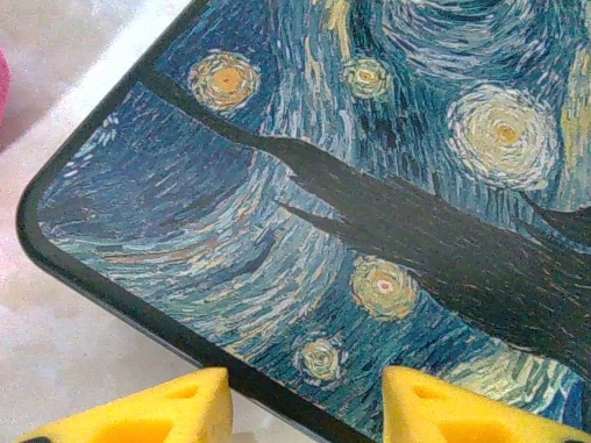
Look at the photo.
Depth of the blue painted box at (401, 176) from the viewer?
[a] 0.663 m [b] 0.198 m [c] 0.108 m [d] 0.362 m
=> c
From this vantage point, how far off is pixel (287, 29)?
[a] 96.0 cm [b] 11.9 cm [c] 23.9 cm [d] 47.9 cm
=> b
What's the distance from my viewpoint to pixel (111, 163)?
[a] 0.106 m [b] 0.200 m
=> a
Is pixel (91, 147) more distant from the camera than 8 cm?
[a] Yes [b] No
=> a
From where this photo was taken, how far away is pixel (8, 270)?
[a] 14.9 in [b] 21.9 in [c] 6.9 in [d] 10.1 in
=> c
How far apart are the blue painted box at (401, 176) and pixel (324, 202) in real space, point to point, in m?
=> 0.020 m
